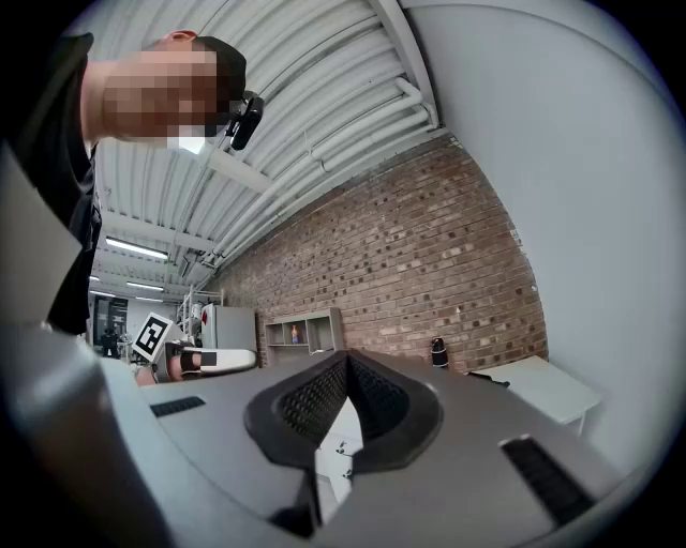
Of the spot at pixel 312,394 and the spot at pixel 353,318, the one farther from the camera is the spot at pixel 353,318.
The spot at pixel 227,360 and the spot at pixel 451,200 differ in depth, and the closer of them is the spot at pixel 227,360.
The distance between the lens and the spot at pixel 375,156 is one hundred thirty-four centimetres.
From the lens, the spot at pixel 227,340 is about one hundred forty-eight centimetres away.
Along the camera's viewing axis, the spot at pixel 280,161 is one hundred fifty-two centimetres out.
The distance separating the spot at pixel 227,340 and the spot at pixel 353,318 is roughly one hundred forty-five centimetres.
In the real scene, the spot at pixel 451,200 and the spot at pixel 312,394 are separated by one hundred thirty-two centimetres, point to point.
